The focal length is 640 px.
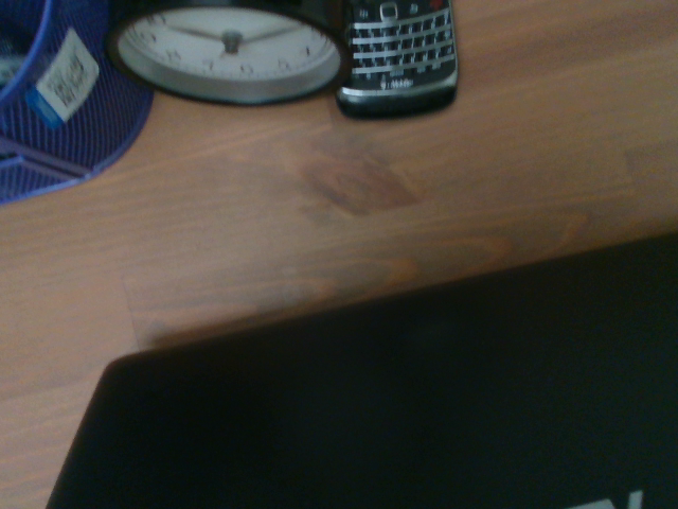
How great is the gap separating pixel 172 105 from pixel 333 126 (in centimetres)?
7.9

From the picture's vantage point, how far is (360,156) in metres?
0.315

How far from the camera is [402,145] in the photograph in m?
0.315

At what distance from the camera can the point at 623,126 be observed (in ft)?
1.034

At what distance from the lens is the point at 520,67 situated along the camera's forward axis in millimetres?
315

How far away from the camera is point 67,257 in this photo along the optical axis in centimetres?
31.5

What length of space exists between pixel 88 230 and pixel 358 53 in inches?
6.12

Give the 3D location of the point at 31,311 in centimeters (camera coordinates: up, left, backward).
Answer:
(-2.7, 14.9, -31.4)

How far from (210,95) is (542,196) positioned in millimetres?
165

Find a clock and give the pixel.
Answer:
(228, 54)

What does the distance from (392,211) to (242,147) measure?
0.080 metres

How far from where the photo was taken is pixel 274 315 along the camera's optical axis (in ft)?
1.030

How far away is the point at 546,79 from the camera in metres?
0.315

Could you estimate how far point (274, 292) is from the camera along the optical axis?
313mm

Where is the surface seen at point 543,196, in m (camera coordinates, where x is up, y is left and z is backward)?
(0.029, -0.100, -0.314)
